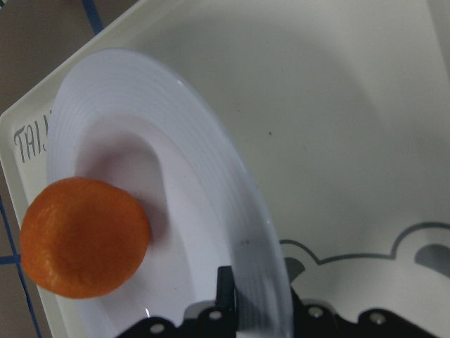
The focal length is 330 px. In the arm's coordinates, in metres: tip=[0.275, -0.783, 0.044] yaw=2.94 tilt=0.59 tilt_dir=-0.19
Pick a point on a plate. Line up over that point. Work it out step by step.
Plate: at (131, 127)
Going straight down, the gripper lands at: (275, 269)
Offset right in the picture ~ -0.058 m
Offset up in the picture ~ 0.080 m
Picture right, in the arm's axes = (cos(yaw), sin(yaw)) = (cos(2.94), sin(2.94)) = (-0.980, 0.200)
Picture up, in the arm's axes = (-sin(yaw), cos(yaw)) = (-0.200, -0.980)
Move = offset right * picture right + offset up * picture up = -0.058 * (-0.980, 0.200) + 0.080 * (-0.200, -0.980) = (0.041, -0.090) m
Goal = tip + move = (0.275, -0.783) + (0.041, -0.090) = (0.316, -0.873) m
Distance to move = sqrt(0.041**2 + (-0.090)**2) = 0.099 m
Lined up already (within 0.02 m)? 0.099 >= 0.02, so no
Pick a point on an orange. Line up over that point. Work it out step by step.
Orange: at (85, 232)
Going straight down, the gripper lands at: (275, 269)
Offset right in the picture ~ -0.078 m
Offset up in the picture ~ 0.026 m
Picture right, in the arm's axes = (cos(yaw), sin(yaw)) = (cos(2.94), sin(2.94)) = (-0.980, 0.200)
Picture up, in the arm's axes = (-sin(yaw), cos(yaw)) = (-0.200, -0.980)
Move = offset right * picture right + offset up * picture up = -0.078 * (-0.980, 0.200) + 0.026 * (-0.200, -0.980) = (0.071, -0.041) m
Goal = tip + move = (0.275, -0.783) + (0.071, -0.041) = (0.346, -0.824) m
Distance to move = sqrt(0.071**2 + (-0.041)**2) = 0.082 m
Lined up already (within 0.02 m)? 0.082 >= 0.02, so no
